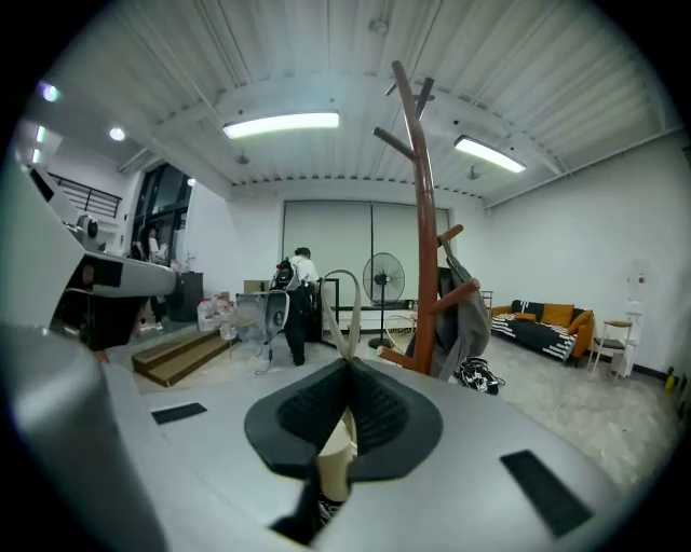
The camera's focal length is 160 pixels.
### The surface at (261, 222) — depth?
3.42 meters

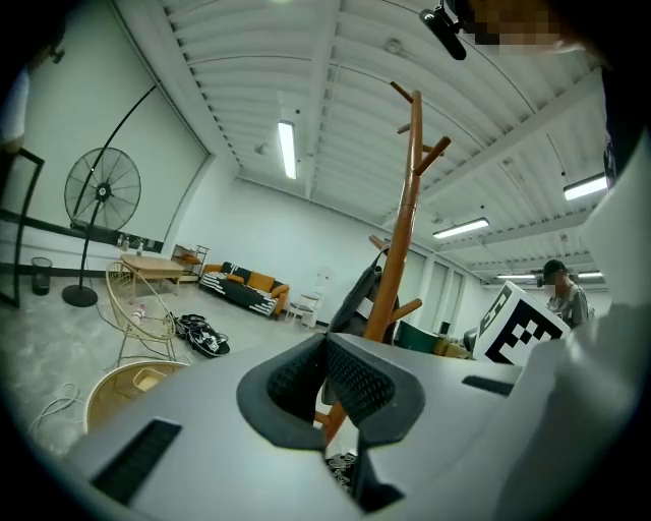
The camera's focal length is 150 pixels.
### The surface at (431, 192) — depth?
2.38 meters

